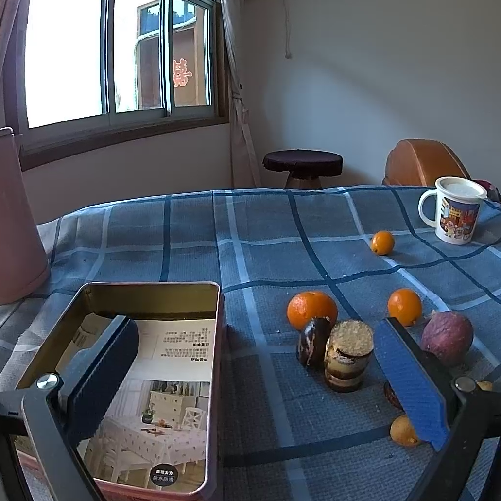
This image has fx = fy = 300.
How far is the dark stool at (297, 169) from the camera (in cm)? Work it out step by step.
Actual size ≈ 58.8 cm
Opposite edges: (264, 168), (342, 171)
Size in the image = √((342 − 264)² + (171 − 168)²) = 78 px
Distance = focal length × actual size ÷ size in the image = 300 × 58.8 ÷ 78 = 226.2 cm
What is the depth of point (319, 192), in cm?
51.7
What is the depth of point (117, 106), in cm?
142.6
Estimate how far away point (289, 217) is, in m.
0.478
